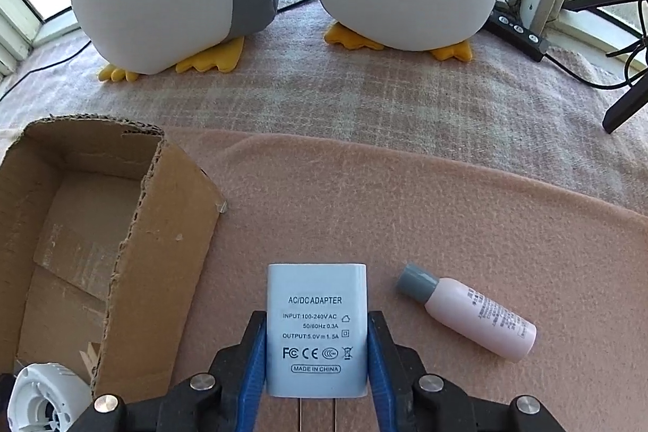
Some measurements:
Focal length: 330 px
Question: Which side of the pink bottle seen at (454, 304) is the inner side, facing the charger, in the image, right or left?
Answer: left

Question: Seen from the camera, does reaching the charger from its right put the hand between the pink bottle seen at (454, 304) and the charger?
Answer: yes

